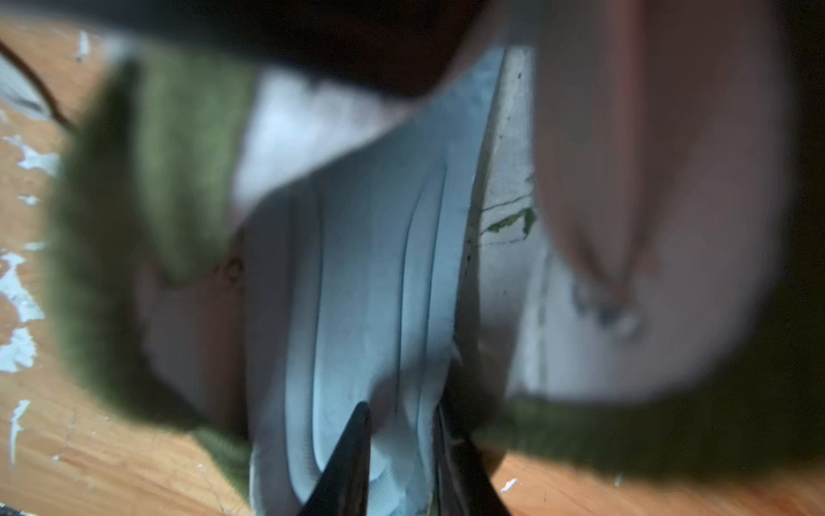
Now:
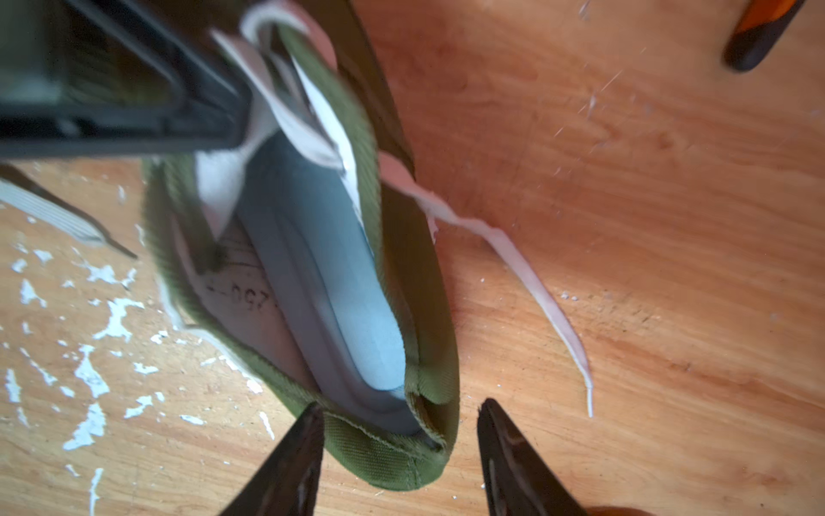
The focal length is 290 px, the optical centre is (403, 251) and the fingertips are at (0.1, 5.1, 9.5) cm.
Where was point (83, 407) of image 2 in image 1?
[6, 329]
